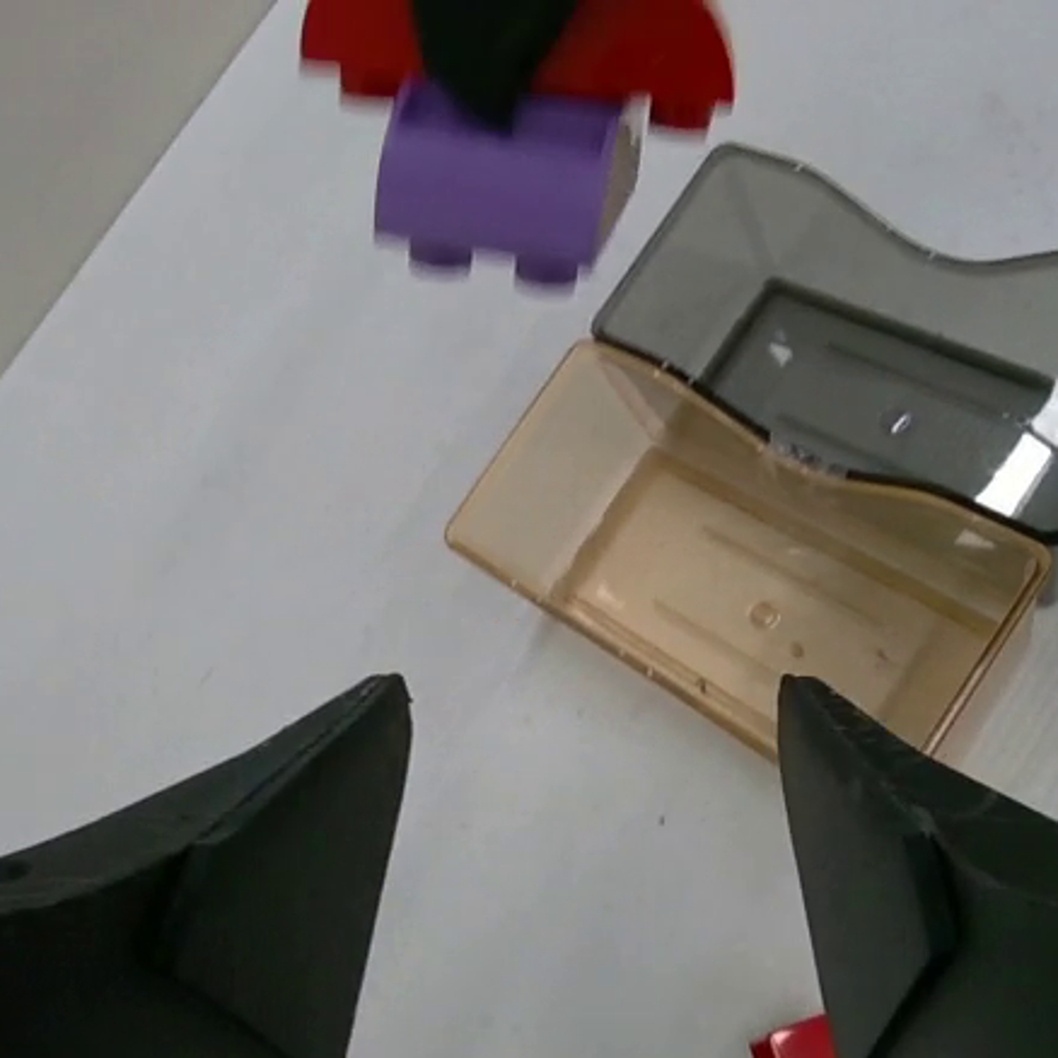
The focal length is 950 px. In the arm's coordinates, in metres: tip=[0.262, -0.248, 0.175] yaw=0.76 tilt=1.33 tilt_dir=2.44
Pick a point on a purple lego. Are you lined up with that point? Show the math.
Purple lego: pixel (537, 194)
Spot straight below the gripper: (808, 844)
Offset right in the image ≈ 0.015 m (as if seen from straight overhead; perspective puts the point's pixel left of the landing spot)
Offset up in the image ≈ 0.053 m
Image right, in the arm's axes = (cos(yaw), sin(yaw)) = (cos(0.76), sin(0.76)) = (0.725, 0.689)
Image up, in the arm's axes = (-sin(yaw), cos(yaw)) = (-0.689, 0.725)
Move = offset right × image right + offset up × image up = 0.015 × (0.725, 0.689) + 0.053 × (-0.689, 0.725) = (-0.026, 0.049) m
Goal = tip + move = (0.262, -0.248) + (-0.026, 0.049) = (0.236, -0.199) m
Distance to move = √((-0.026)² + 0.049²) = 0.055 m
Lined up (within 0.02 m)? 0.055 ≥ 0.02, so no
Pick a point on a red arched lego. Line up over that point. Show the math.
Red arched lego: pixel (660, 49)
Spot straight below the gripper: (808, 844)
Offset right in the image ≈ 0.032 m (as if seen from straight overhead; perspective puts the point's pixel left of the landing spot)
Offset up in the image ≈ 0.072 m
Image right, in the arm's axes = (cos(yaw), sin(yaw)) = (cos(0.76), sin(0.76)) = (0.725, 0.689)
Image up, in the arm's axes = (-sin(yaw), cos(yaw)) = (-0.689, 0.725)
Move = offset right × image right + offset up × image up = 0.032 × (0.725, 0.689) + 0.072 × (-0.689, 0.725) = (-0.026, 0.074) m
Goal = tip + move = (0.262, -0.248) + (-0.026, 0.074) = (0.236, -0.174) m
Distance to move = √((-0.026)² + 0.074²) = 0.078 m
Lined up before moving (within 0.02 m)? 0.078 ≥ 0.02, so no
